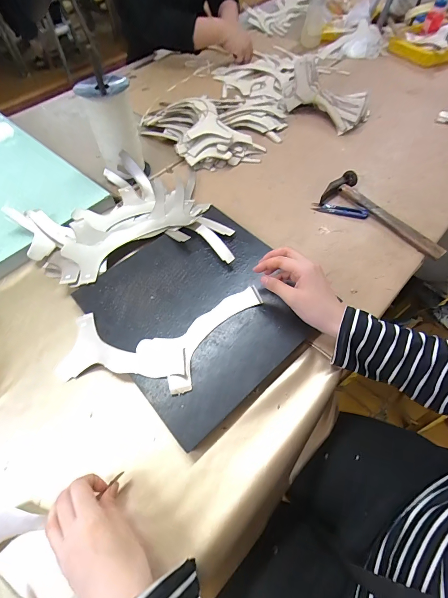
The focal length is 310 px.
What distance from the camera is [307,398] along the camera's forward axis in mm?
415

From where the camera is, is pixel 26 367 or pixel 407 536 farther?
pixel 26 367

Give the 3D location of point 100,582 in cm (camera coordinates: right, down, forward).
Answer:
(-10.5, 24.0, 26.4)

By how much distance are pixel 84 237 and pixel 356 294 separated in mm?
468

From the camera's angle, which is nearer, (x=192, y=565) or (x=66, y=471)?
(x=192, y=565)

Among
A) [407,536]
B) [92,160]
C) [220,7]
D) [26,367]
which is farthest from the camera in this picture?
[220,7]

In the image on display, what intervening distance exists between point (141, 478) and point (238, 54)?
1.24 metres

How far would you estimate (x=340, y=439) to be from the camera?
1.658ft

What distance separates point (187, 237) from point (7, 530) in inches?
16.87

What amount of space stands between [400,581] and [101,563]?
0.30m

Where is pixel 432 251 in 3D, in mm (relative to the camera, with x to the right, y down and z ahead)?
(346, -78, 516)

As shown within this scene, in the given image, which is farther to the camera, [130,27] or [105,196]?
[130,27]

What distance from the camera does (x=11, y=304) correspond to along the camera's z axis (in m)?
0.51

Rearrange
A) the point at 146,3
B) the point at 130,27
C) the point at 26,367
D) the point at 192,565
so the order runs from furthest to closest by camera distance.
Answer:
the point at 130,27 → the point at 146,3 → the point at 26,367 → the point at 192,565

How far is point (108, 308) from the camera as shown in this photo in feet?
1.54

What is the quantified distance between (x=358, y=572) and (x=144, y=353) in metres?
0.36

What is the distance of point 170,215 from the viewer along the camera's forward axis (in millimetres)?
566

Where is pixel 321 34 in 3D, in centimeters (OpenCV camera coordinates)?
(33.2, -89.6, 105.5)

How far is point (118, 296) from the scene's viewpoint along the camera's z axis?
48.0cm

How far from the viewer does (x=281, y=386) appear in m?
0.42

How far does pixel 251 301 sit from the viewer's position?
467mm

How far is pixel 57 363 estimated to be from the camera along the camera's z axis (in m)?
0.44

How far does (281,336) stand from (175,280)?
18.7 centimetres
